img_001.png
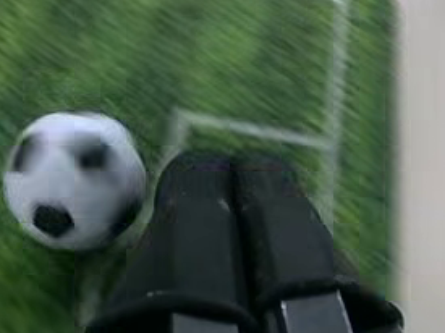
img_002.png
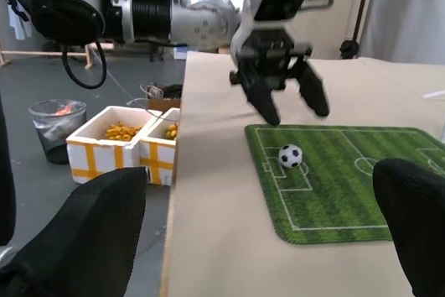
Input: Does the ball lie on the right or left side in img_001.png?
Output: left
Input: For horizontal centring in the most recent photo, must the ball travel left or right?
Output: left
